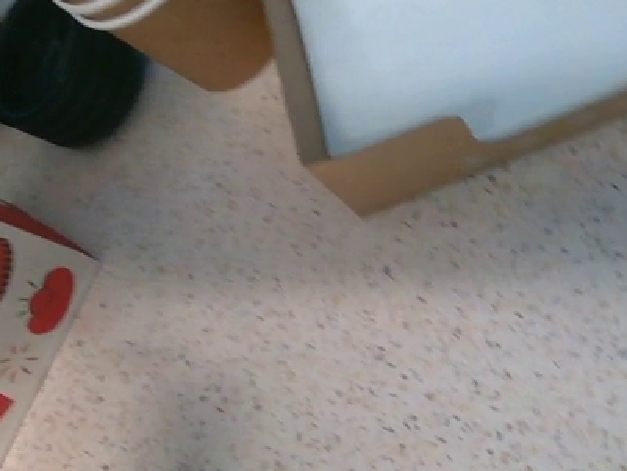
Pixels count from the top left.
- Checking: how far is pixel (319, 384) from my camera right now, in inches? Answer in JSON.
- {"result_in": 11}
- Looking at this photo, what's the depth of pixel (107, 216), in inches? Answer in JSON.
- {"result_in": 14}
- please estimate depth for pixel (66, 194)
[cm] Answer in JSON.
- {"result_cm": 39}
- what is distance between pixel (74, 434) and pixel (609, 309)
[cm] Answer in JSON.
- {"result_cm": 27}
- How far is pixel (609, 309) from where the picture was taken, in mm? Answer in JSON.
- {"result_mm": 226}
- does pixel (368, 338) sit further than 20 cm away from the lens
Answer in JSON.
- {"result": true}
